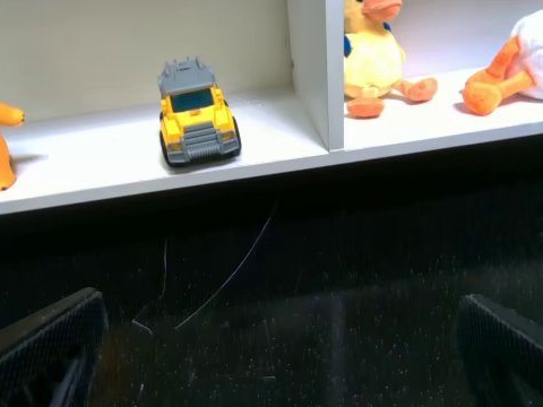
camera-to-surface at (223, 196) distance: 456 mm.
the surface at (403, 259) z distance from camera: 336 mm.
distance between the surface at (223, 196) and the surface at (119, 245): 136 mm.
